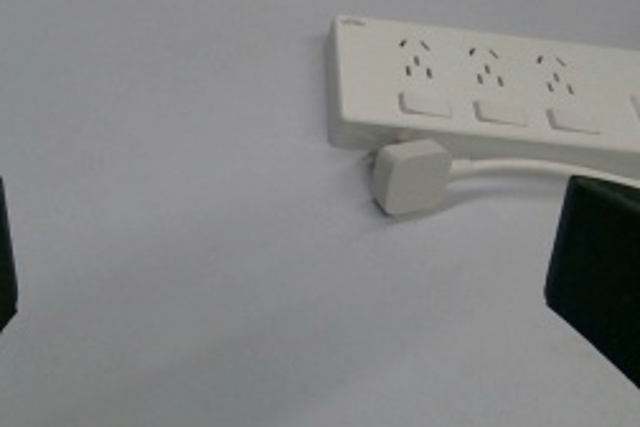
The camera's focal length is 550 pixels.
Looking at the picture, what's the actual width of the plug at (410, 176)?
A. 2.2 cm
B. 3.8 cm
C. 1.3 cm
B
